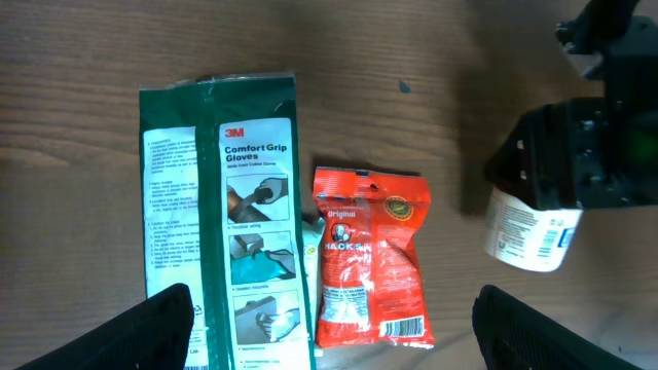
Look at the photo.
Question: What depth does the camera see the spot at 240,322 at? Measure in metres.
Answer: 0.262

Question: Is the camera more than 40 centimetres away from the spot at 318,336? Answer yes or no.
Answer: no

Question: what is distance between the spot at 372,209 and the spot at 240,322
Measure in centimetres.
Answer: 14.4

